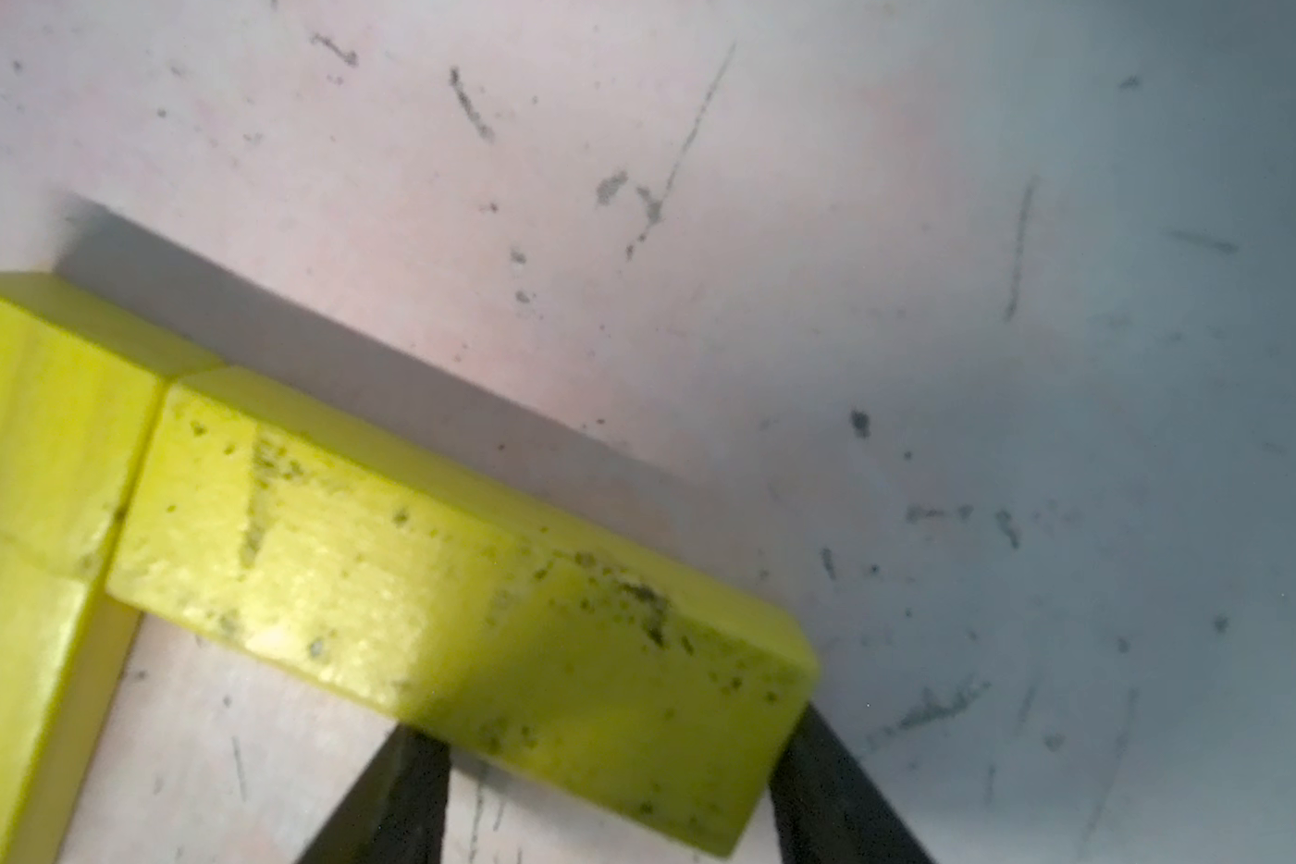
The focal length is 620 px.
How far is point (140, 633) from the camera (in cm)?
9.9
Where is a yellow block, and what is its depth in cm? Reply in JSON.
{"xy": [462, 609], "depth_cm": 8.3}
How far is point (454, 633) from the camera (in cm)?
8.3
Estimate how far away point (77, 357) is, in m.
0.079
